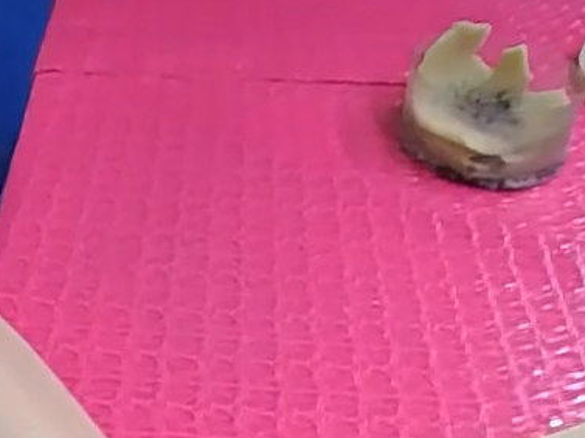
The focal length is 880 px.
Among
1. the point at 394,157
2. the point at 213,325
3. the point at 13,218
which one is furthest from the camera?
the point at 394,157

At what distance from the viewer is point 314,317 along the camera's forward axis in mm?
408

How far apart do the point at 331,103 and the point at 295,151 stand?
59mm

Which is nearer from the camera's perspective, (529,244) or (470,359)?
(470,359)

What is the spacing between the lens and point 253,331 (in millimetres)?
396

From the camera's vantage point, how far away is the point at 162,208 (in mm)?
456

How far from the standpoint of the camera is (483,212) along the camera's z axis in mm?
478

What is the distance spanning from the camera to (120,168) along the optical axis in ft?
1.591

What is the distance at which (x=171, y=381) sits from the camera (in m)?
0.372

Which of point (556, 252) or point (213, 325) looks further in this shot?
point (556, 252)

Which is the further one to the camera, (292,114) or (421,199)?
(292,114)

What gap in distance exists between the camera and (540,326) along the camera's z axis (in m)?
0.421

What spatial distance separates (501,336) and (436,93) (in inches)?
6.93

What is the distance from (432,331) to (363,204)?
0.296ft

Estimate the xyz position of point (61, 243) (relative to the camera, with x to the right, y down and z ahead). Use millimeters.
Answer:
(-115, 12, 433)

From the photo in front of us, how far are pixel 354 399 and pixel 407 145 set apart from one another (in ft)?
0.601

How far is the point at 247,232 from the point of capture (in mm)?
447

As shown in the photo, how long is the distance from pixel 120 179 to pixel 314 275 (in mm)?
124

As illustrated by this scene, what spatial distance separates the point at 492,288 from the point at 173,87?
0.235 m

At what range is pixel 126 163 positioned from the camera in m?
0.489

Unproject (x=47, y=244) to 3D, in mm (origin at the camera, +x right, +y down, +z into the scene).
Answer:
(-122, 13, 433)

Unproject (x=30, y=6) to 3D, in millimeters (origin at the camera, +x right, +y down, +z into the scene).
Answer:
(-318, -257, 1035)

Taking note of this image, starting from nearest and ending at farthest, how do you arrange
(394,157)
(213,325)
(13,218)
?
(213,325) → (13,218) → (394,157)
